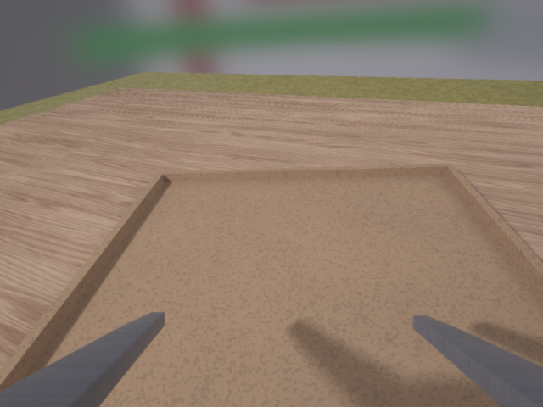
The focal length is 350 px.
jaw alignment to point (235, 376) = left by 1.0 in; down by 1.6 in
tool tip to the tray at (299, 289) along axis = 3.4 in
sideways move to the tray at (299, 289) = right by 0.5 in
